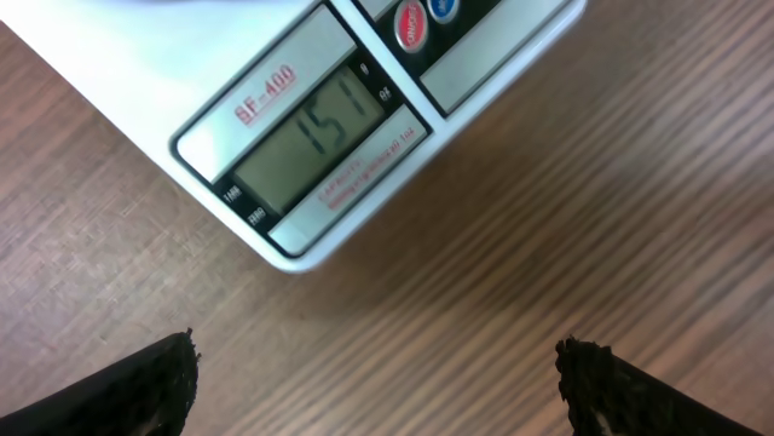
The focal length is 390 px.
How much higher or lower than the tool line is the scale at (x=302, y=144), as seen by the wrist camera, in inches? up 1.5 inches
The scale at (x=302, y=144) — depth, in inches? 5.1 inches
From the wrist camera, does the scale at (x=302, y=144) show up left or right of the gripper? left
